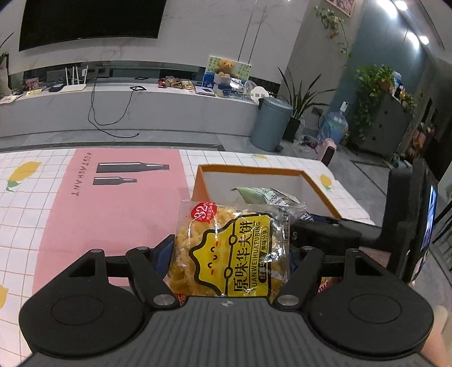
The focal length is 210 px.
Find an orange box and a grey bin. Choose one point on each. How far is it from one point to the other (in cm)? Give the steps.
Orange box: at (215, 181), depth ≈ 33.7 cm
Grey bin: at (275, 112), depth ≈ 143.4 cm
Difference across the image ≈ 65.4 cm
Depth difference = 143.4 - 33.7 = 109.7 cm
Total distance = sqrt(difference across the image^2 + depth difference^2) = sqrt(65.4^2 + 109.7^2) = 127.7 cm
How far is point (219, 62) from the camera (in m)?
1.464
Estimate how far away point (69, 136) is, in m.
1.154
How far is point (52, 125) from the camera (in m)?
1.101
